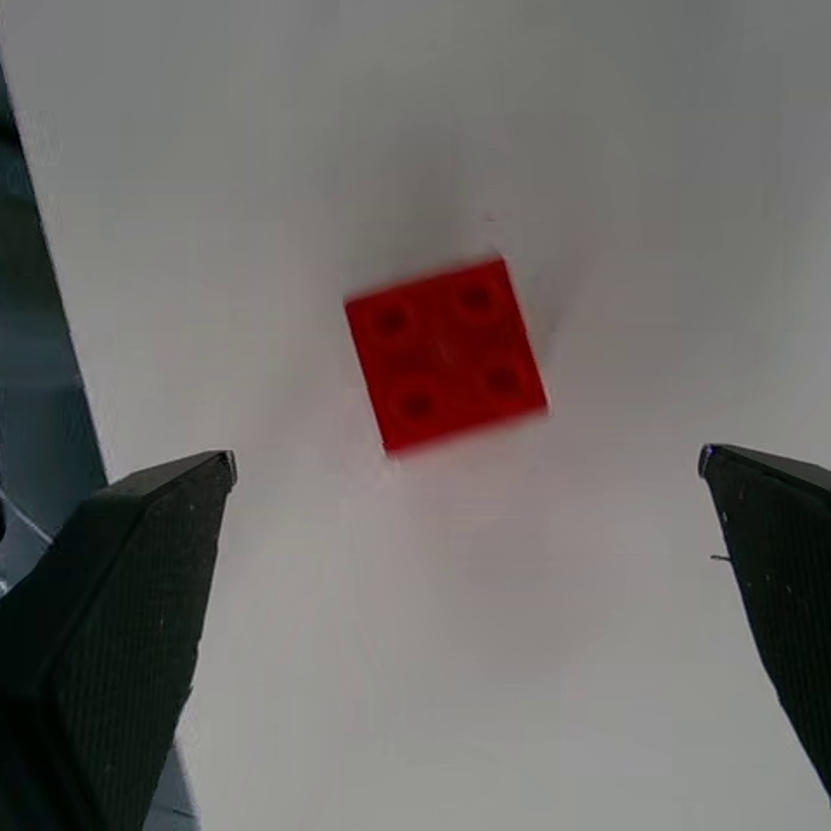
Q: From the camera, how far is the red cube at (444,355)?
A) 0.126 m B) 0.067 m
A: A
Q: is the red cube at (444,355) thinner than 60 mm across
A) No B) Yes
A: B
